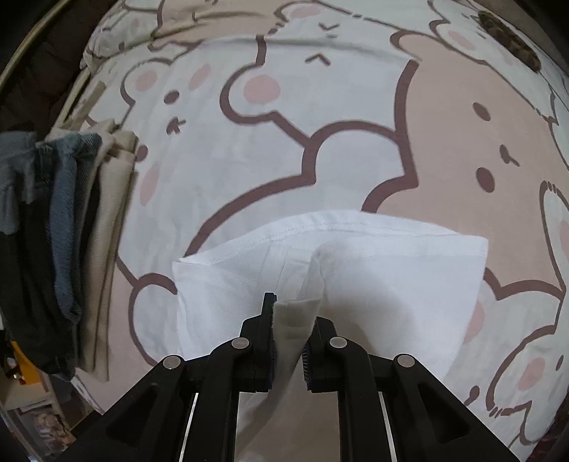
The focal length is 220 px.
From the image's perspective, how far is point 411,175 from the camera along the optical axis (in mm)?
155

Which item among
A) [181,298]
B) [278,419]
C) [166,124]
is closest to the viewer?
[278,419]

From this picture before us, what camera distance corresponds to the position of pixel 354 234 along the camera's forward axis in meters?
0.159

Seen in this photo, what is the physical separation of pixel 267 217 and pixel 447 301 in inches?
6.35

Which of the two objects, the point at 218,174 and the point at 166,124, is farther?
the point at 166,124

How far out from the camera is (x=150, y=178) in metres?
0.214

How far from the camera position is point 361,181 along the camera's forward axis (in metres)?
0.164

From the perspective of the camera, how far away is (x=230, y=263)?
179 millimetres

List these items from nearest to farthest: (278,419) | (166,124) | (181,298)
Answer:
(278,419)
(181,298)
(166,124)

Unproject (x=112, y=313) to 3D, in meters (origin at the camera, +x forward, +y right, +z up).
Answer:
(0.198, -0.211, -0.096)

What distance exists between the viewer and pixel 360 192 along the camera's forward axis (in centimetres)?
16.3

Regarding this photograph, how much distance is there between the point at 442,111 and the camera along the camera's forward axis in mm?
153

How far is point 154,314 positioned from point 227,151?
0.583ft

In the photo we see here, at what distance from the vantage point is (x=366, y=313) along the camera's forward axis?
0.480ft

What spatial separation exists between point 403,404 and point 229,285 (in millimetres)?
155

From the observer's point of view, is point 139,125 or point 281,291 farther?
point 139,125

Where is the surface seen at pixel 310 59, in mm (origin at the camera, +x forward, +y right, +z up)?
(192, 28, 192)

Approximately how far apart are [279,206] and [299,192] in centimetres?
1.9

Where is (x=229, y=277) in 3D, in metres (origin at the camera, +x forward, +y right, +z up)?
(0.178, -0.046, -0.038)

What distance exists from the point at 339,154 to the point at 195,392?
0.596 ft

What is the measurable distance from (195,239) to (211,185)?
0.051 meters

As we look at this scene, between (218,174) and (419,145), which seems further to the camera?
(218,174)

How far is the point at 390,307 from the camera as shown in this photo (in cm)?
14.3
